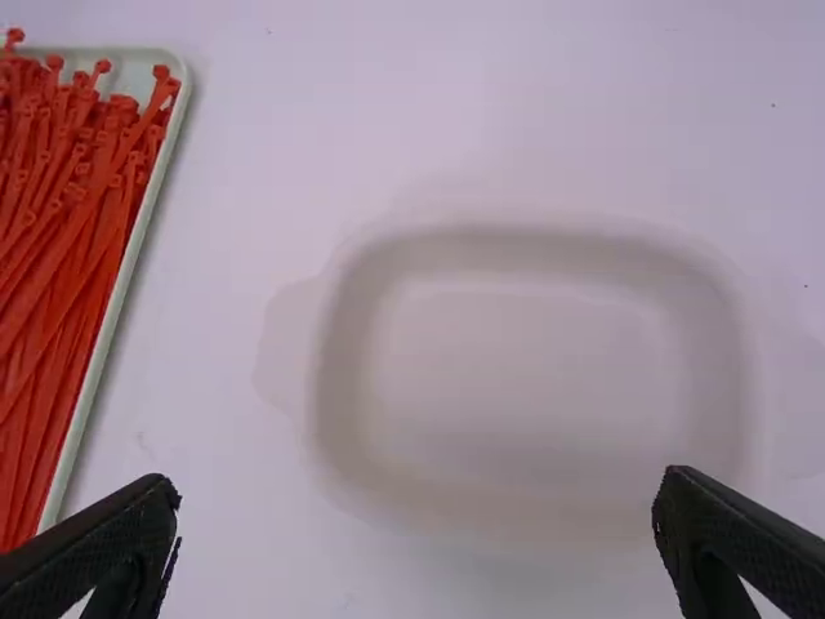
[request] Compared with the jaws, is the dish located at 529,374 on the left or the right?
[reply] Confirmed: right.
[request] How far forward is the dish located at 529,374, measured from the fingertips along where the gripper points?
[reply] Roughly 14.2 cm ahead of the tips.
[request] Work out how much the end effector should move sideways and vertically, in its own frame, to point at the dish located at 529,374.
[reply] Move the gripper 5.5 cm to the right and 6.3 cm down.
